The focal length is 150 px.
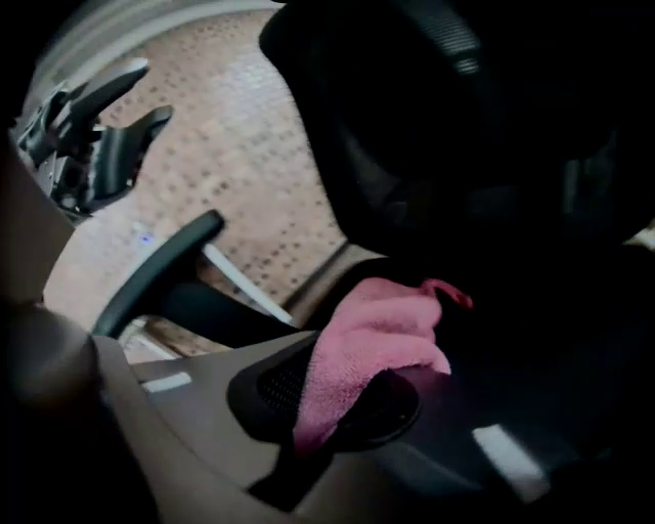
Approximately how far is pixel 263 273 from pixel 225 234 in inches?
12.58

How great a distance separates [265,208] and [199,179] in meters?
0.400

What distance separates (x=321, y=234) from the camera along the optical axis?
1.083 meters

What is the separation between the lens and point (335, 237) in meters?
1.147

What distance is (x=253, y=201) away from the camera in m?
0.792

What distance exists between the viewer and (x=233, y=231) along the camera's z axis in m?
0.767

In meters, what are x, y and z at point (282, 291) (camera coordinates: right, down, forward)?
(-0.326, 0.224, 0.999)

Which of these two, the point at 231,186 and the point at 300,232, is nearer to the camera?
the point at 231,186

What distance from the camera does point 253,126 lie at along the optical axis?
67.8 centimetres

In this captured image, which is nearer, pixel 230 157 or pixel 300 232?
pixel 230 157

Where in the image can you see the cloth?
[375,348]

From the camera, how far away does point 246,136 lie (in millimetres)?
675

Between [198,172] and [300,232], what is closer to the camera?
[198,172]

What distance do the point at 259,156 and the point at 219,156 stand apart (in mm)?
222

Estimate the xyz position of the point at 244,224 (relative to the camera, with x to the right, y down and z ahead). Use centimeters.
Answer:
(-49.1, -18.7, 79.2)

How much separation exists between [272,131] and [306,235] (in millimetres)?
700

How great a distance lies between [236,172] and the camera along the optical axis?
70.5 centimetres

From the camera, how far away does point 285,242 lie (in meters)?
0.949
